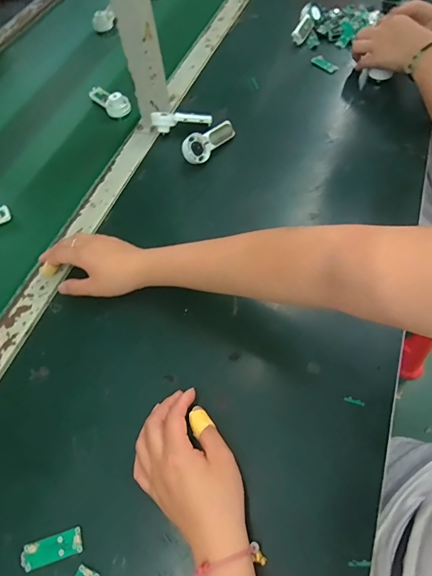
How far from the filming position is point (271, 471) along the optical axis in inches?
14.03

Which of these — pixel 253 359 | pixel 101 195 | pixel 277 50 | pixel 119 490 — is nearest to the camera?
pixel 119 490

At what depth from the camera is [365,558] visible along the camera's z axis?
1.022 feet

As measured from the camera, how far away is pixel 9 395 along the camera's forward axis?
15.95 inches

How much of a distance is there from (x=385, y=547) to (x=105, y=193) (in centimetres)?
54.1

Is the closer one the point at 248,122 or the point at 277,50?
the point at 248,122

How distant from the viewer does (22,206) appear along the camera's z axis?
58.1 centimetres

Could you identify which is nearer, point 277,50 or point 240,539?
point 240,539

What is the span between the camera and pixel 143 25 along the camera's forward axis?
0.533 metres

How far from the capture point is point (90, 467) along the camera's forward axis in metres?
0.357

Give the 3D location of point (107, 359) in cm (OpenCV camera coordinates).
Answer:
(-11.8, 7.8, 41.7)

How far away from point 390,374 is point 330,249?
16.5 cm

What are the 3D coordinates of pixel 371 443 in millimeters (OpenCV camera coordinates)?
(148, 148, 358)

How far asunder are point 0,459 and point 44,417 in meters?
0.052

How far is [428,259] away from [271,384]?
20.4 cm

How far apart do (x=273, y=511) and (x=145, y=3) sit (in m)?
0.616

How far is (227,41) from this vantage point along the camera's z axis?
76.8 cm

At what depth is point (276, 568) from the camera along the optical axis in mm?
307

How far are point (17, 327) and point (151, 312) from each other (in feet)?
0.519

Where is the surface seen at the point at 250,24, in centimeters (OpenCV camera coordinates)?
(7.0, -53.3, 81.0)

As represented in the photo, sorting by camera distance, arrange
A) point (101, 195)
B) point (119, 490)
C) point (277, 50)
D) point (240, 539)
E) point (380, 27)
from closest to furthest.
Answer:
point (240, 539) → point (119, 490) → point (101, 195) → point (380, 27) → point (277, 50)

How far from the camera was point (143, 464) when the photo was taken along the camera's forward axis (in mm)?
334

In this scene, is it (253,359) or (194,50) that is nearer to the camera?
(253,359)
